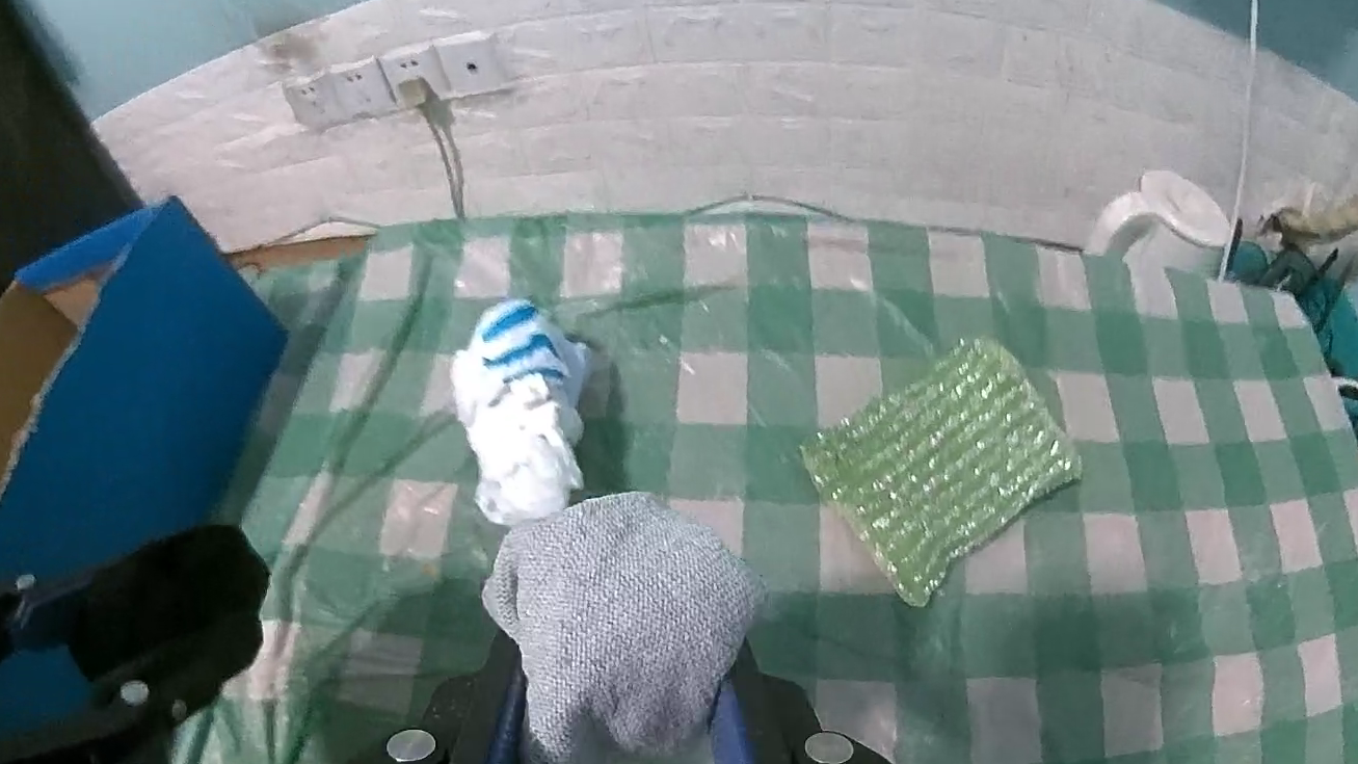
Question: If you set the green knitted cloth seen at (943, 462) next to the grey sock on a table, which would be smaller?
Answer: The grey sock.

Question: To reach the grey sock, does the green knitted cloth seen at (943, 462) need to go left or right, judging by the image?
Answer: Left.

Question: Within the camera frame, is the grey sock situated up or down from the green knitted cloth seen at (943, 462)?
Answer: Down.

